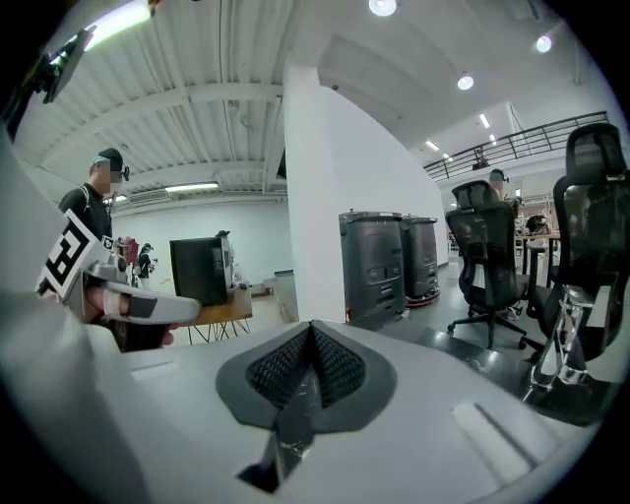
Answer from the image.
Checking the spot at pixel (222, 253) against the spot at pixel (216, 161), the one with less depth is the spot at pixel (222, 253).
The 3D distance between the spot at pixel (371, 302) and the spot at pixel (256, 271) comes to 363.6 cm.
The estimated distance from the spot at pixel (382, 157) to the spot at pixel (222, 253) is 267.8 cm.
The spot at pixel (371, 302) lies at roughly 108.4 cm from the camera.
